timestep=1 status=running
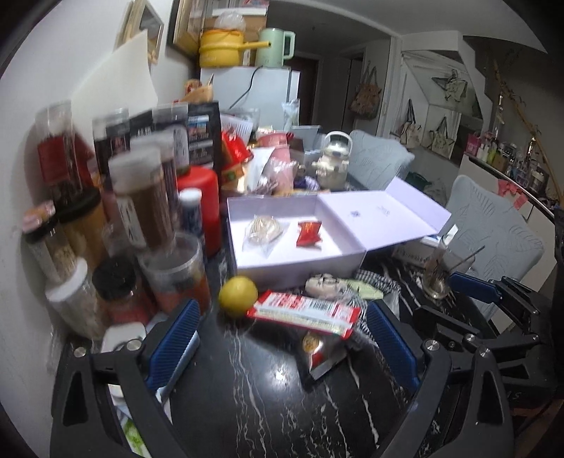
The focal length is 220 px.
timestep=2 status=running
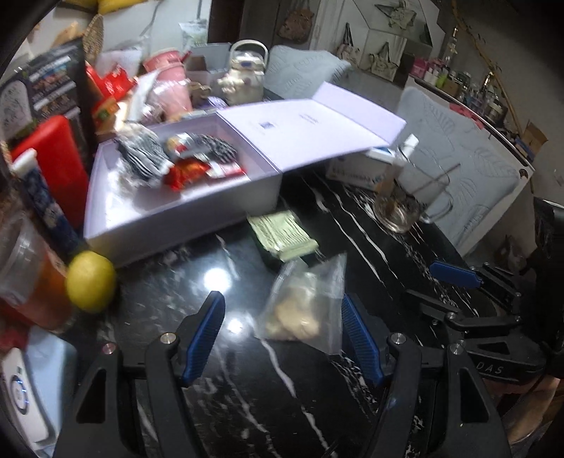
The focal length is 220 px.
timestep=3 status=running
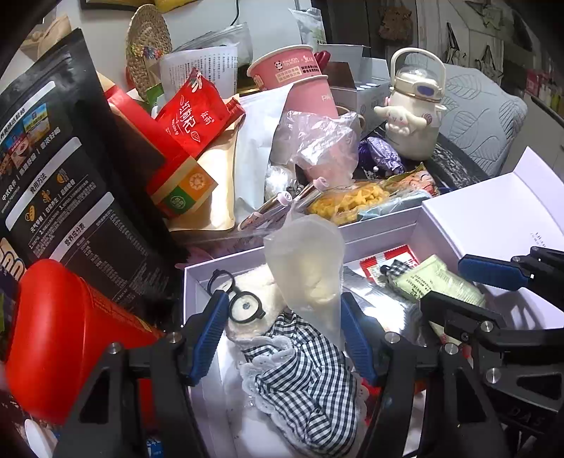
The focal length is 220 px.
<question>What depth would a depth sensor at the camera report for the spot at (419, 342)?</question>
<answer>roughly 111 millimetres</answer>
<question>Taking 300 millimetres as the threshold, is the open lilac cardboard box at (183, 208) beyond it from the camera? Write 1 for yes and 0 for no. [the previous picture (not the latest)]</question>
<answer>0</answer>
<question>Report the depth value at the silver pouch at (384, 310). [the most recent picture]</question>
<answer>roughly 122 millimetres</answer>
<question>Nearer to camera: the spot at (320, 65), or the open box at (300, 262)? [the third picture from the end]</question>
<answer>the open box at (300, 262)</answer>
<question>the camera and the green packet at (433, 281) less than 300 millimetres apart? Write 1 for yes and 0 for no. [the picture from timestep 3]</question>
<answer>1</answer>
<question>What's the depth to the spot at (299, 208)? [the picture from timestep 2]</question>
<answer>roughly 290 millimetres</answer>
